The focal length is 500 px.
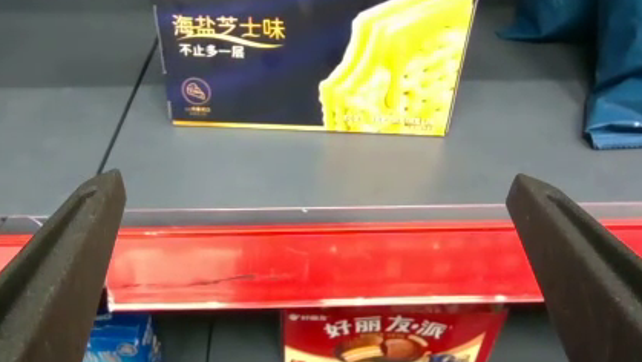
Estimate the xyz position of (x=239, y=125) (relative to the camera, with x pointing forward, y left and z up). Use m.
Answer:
(0.309, 0.051, 0.034)

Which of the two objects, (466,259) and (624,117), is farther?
(624,117)

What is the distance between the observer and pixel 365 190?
0.270 meters

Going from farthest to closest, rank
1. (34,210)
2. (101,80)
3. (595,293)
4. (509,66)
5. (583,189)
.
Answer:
(509,66) → (101,80) → (583,189) → (34,210) → (595,293)

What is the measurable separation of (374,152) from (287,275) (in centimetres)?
9.4

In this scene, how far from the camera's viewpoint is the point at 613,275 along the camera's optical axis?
0.308 feet

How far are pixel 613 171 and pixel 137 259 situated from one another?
265mm

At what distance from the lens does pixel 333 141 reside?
306mm

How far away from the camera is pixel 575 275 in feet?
0.326

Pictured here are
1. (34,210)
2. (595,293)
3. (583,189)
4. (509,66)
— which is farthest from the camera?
(509,66)

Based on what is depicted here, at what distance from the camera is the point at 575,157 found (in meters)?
0.304

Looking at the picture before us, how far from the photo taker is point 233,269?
9.85 inches

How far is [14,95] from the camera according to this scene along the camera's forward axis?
0.331 m

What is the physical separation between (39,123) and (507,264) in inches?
11.36

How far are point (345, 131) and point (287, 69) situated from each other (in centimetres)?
5.5

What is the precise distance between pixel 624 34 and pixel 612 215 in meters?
0.124

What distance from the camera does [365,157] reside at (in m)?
0.295

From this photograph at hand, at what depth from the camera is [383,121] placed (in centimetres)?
31.2

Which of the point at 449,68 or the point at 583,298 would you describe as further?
the point at 449,68

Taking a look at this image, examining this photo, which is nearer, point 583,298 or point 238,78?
point 583,298

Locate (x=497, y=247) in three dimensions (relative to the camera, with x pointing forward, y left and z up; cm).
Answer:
(25.9, -8.9, -3.4)

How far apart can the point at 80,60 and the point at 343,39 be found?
0.738ft

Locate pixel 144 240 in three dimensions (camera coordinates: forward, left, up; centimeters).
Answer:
(24.3, 8.8, -3.0)
